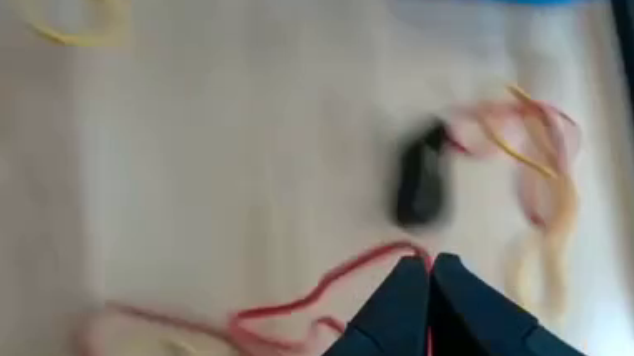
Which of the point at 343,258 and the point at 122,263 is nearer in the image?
the point at 122,263

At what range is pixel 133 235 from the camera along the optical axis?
22.8 cm

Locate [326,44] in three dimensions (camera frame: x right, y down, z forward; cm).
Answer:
(0.6, -6.8, 27.7)

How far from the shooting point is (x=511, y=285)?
279 mm

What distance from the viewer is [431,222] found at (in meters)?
0.263

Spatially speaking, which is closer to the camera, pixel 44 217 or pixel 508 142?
pixel 44 217

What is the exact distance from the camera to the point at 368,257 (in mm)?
258

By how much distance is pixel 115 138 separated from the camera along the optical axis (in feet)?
0.771

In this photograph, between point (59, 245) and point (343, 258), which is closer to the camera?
point (59, 245)

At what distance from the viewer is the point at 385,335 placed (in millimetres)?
69

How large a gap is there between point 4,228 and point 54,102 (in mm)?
53

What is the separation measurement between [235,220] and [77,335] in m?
0.074

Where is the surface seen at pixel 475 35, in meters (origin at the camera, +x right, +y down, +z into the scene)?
(0.093, -0.084, 0.309)

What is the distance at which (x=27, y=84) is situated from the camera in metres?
0.230

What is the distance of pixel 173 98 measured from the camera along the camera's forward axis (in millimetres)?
246

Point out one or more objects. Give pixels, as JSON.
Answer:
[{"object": "red rubber band", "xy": [313, 295]}]

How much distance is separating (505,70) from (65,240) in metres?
0.243

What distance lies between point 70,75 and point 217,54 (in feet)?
0.201
